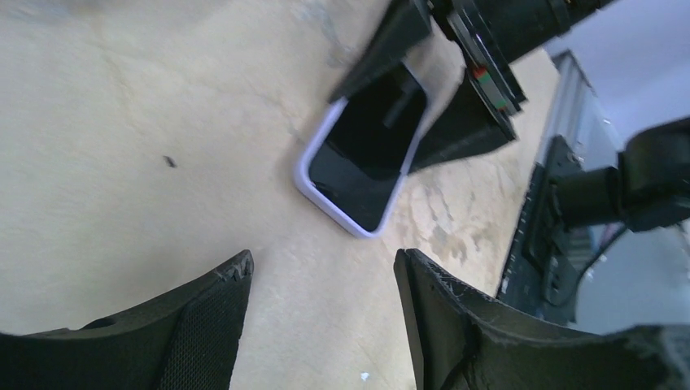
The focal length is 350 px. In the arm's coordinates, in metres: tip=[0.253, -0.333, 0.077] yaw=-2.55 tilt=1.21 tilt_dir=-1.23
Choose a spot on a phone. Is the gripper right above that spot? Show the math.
Phone: at (355, 160)
Going straight down, the gripper lands at: (269, 270)
Gap right in the picture: about 0.051 m
Gap up in the picture: about 0.076 m
Picture right, in the arm's axes = (cos(yaw), sin(yaw)) = (cos(-2.55), sin(-2.55)) = (-0.830, -0.558)
Picture up, in the arm's axes = (-sin(yaw), cos(yaw)) = (0.558, -0.830)
Move = gap right * picture right + gap up * picture up = 0.051 * (-0.830, -0.558) + 0.076 * (0.558, -0.830) = (0.000, -0.092) m
New position = tip + move = (0.253, -0.333) + (0.000, -0.092) = (0.253, -0.425) m
Length of the move = sqrt(0.000^2 + (-0.092)^2) = 0.092 m
Lined up (within 0.02 m)? 0.092 >= 0.02, so no
